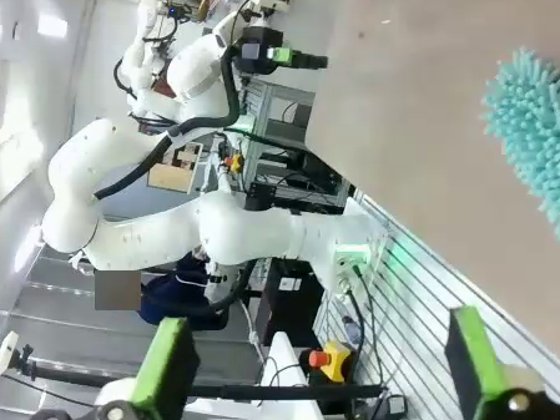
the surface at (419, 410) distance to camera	76 centimetres.
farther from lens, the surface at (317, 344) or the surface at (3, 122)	The surface at (3, 122).
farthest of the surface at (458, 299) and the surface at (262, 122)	The surface at (262, 122).
